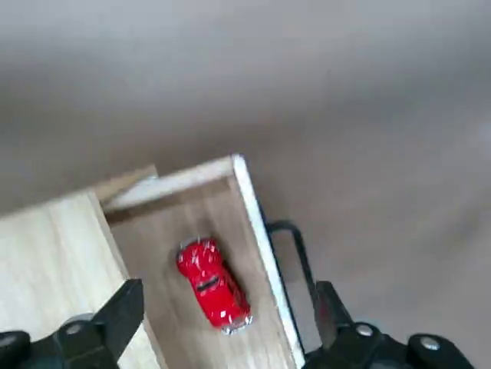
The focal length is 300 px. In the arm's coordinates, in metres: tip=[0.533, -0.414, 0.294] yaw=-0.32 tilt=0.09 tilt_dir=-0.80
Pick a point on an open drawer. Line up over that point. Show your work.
Open drawer: pixel (253, 230)
Going straight down, the gripper lands at: (228, 190)
Gap right in the image ≈ 0.023 m
Gap up in the image ≈ -0.013 m
Image right, in the arm's axes = (cos(yaw), sin(yaw)) = (cos(-0.32), sin(-0.32)) = (0.949, -0.315)
Image up, in the arm's axes = (-sin(yaw), cos(yaw)) = (0.315, 0.949)
Move = gap right × image right + gap up × image up = 0.023 × (0.949, -0.315) + (-0.013) × (0.315, 0.949) = (0.018, -0.020) m
New position = tip + move = (0.533, -0.414) + (0.018, -0.020) = (0.551, -0.434) m
Length of the move = √(0.018² + (-0.020)²) = 0.027 m
Lined up before the move (within 0.02 m)? 0.027 ≥ 0.02, so no
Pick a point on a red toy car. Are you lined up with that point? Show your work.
Red toy car: pixel (212, 284)
Going straight down, the gripper lands at: (228, 190)
Gap right in the image ≈ -0.019 m
Gap up in the image ≈ -0.079 m
Image right, in the arm's axes = (cos(yaw), sin(yaw)) = (cos(-0.32), sin(-0.32)) = (0.949, -0.315)
Image up, in the arm's axes = (-sin(yaw), cos(yaw)) = (0.315, 0.949)
Move = gap right × image right + gap up × image up = -0.019 × (0.949, -0.315) + (-0.079) × (0.315, 0.949) = (-0.043, -0.069) m
New position = tip + move = (0.533, -0.414) + (-0.043, -0.069) = (0.490, -0.483) m
Length of the move = √((-0.043)² + (-0.069)²) = 0.081 m
Lined up (within 0.02 m)? 0.081 ≥ 0.02, so no
